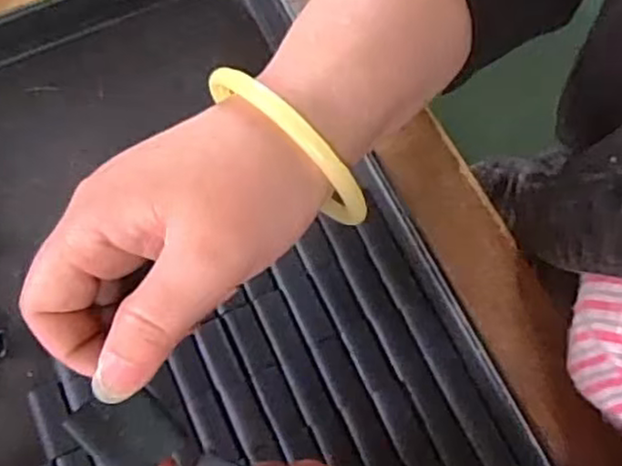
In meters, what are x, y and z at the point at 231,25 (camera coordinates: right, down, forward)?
(-0.046, -0.121, 0.403)

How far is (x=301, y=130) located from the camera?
0.214 meters

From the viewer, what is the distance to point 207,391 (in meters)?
0.309

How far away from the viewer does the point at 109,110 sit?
383 mm

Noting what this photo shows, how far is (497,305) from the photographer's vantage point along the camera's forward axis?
0.353 metres

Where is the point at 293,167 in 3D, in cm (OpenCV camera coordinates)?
(-0.5, -2.0, 21.2)

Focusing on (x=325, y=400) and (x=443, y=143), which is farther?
(x=443, y=143)

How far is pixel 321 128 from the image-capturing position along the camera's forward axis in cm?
21.7

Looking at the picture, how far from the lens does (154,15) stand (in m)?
0.399

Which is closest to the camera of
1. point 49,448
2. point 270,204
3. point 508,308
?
point 270,204

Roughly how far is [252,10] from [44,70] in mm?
124

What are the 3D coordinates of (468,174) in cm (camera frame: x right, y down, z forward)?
(8.6, -3.2, 38.0)

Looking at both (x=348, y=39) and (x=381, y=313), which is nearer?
(x=348, y=39)

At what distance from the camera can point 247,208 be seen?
0.673ft

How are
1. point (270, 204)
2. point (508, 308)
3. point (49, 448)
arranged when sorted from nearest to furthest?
point (270, 204) → point (49, 448) → point (508, 308)

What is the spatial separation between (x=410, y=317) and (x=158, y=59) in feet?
0.669

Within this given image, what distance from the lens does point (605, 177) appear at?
23.3 centimetres

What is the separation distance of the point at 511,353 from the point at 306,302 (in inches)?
4.27

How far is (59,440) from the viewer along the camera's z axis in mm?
303

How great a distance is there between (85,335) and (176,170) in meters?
0.064

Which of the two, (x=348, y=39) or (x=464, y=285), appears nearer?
(x=348, y=39)

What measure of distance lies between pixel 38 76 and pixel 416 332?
252 mm

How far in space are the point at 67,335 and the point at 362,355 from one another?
0.142 m
